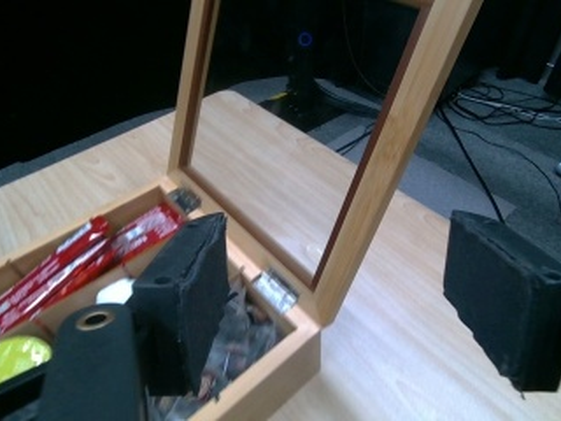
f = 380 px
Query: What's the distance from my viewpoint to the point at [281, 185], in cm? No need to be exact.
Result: Depth: 30cm.
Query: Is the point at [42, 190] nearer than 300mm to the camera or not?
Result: No
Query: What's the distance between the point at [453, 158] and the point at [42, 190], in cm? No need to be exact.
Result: They're about 141cm apart.
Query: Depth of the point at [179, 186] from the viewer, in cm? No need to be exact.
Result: Roughly 38cm from the viewpoint.
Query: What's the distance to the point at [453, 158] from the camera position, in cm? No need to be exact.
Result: Depth: 148cm.
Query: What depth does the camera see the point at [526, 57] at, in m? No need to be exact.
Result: About 1.80m.
